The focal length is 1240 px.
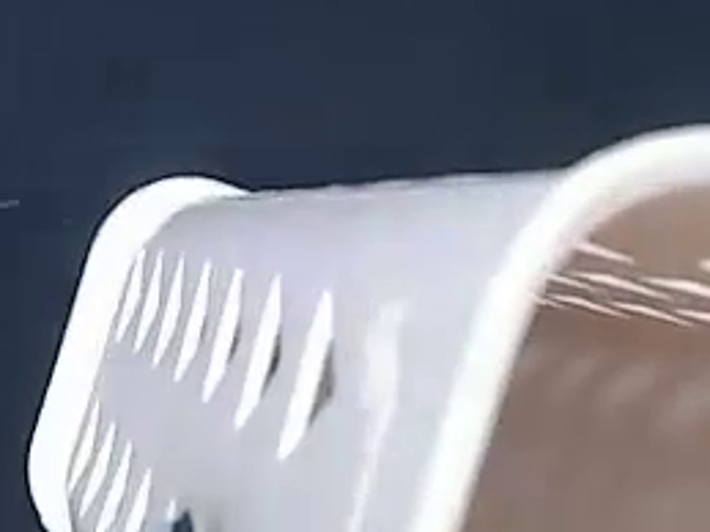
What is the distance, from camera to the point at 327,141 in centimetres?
27.5

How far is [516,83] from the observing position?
292mm

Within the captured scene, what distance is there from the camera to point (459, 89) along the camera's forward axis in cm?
28.7

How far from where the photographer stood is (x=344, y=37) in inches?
10.97

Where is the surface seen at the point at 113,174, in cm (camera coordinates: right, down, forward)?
(-5.0, -1.9, 25.8)

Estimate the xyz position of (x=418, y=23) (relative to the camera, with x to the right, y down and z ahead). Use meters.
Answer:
(0.014, -0.054, 0.285)

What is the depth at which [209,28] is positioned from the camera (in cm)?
26.8

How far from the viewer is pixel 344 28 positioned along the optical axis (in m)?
0.28

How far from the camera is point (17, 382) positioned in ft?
0.81

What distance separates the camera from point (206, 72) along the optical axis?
0.876 ft

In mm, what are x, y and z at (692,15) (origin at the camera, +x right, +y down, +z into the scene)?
(79, -59, 308)

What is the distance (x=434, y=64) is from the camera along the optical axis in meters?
0.28
